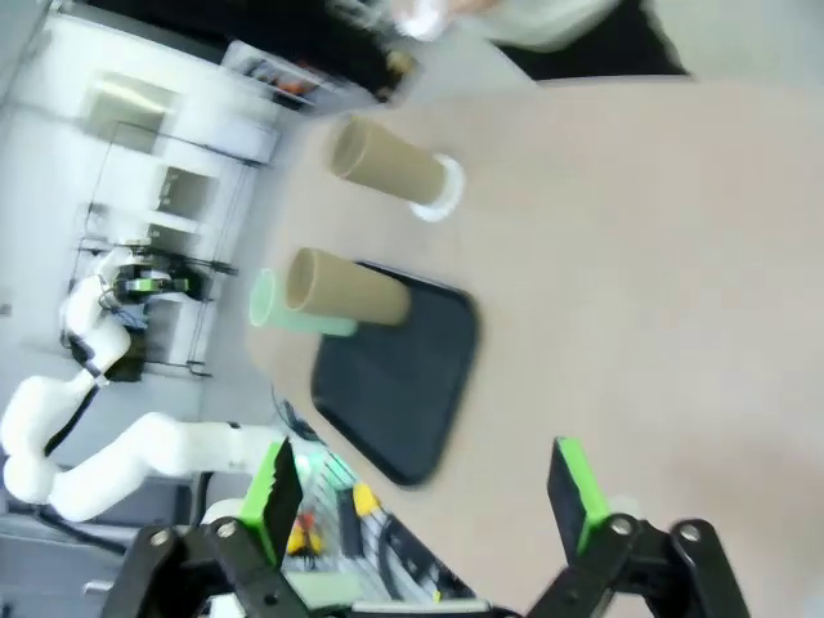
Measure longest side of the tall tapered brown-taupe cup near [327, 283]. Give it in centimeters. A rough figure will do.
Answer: 17 centimetres
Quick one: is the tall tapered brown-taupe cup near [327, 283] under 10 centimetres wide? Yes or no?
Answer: Yes
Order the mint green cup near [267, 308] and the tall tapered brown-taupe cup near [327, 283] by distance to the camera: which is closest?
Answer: The tall tapered brown-taupe cup
